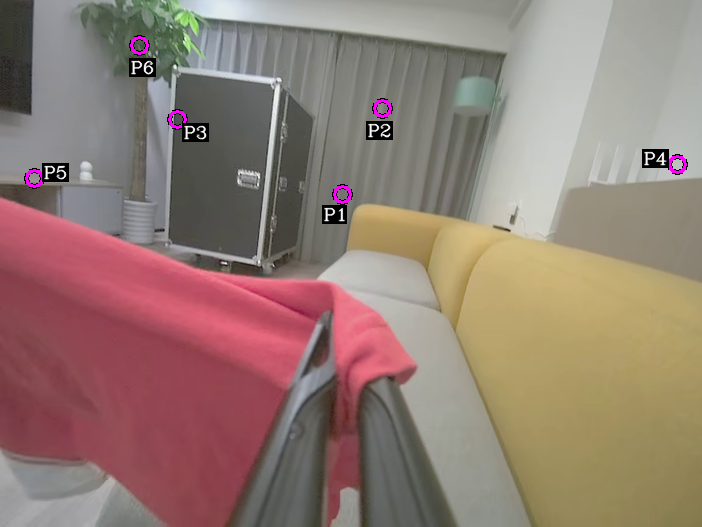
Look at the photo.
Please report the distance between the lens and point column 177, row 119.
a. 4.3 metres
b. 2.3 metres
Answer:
b.
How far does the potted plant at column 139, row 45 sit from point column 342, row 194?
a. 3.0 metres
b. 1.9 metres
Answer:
b.
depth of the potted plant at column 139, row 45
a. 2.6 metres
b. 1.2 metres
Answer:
a.
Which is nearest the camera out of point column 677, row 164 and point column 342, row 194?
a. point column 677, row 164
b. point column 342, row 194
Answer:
a.
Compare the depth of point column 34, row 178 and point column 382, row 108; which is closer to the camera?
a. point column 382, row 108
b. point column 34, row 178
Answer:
b.
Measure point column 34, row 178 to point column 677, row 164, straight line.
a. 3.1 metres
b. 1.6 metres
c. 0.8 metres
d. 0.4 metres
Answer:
a.
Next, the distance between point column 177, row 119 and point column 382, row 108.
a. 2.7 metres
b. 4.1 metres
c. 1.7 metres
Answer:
c.
